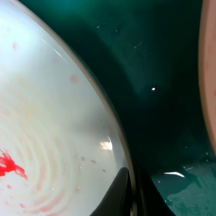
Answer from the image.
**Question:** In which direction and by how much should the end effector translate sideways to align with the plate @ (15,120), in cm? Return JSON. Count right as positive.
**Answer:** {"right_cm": -6.1}

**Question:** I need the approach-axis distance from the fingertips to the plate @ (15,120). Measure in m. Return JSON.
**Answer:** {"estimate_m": 0.017}

